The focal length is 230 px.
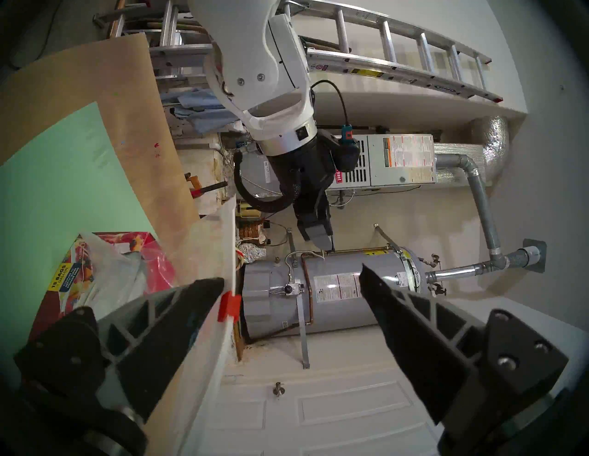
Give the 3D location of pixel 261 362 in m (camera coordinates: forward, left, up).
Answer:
(1.501, 0.216, -0.995)

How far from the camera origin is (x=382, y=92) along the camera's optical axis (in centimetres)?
138.0

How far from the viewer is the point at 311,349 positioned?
160.1 centimetres

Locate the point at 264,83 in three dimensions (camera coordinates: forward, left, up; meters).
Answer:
(0.194, 0.025, 0.126)

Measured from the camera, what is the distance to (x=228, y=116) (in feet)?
3.602

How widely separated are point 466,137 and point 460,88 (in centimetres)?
90.3

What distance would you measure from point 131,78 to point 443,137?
274.2cm

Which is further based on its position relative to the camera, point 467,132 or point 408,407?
point 467,132

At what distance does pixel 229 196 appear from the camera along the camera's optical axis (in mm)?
1543

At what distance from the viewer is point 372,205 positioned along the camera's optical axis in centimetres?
225.2

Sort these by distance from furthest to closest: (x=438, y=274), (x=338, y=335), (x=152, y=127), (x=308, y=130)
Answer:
(x=438, y=274) > (x=338, y=335) > (x=152, y=127) > (x=308, y=130)

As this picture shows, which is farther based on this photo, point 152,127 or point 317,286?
point 317,286

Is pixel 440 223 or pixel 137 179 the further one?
pixel 440 223

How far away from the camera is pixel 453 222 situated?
2321 mm

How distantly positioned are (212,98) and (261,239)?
41.30 inches

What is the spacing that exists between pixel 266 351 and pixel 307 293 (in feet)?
1.841

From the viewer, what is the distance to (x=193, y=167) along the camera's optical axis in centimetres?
133.6

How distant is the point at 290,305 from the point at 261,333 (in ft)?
1.082

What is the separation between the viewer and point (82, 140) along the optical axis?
0.177m

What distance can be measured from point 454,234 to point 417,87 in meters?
1.713

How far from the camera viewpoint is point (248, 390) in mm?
1262

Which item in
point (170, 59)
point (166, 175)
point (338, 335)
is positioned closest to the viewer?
point (166, 175)

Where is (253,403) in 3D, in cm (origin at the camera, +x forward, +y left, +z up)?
(115.7, 22.0, -104.9)
